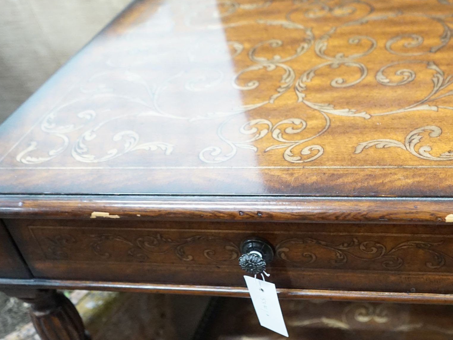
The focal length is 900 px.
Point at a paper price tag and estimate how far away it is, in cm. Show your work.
Location: (266, 304)
Endpoints: (247, 275), (286, 336)
Span in pixels = sqrt((286 - 247)^2 + (336 - 275)^2) = 72 px
Real span ≈ 6.4 cm
Distance = focal length * real span / span in pixels = 900 * 6.4 / 72 = 80.0 cm
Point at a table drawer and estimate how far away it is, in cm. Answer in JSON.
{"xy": [295, 255], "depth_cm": 77.7}
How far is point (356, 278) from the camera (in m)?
0.779
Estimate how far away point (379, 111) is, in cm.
81.2
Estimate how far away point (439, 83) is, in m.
0.838
